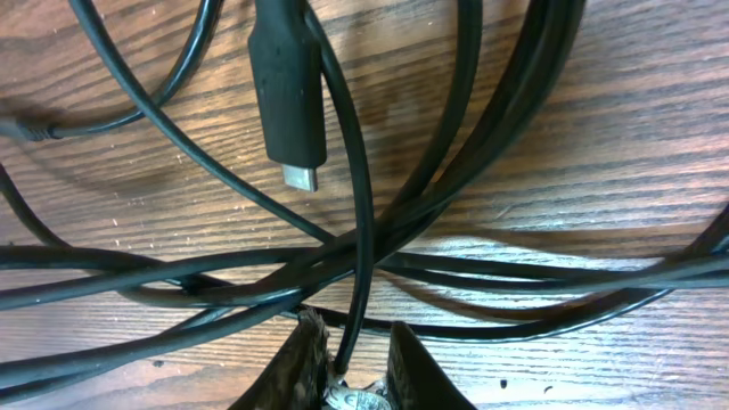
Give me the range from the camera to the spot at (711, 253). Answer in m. 0.091 m
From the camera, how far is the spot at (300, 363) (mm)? 69 mm
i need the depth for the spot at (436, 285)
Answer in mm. 119 mm
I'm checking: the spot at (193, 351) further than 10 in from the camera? nope
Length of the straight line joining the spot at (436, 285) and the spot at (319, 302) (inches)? 1.8 in
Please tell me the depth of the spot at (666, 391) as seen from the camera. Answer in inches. 4.3 in
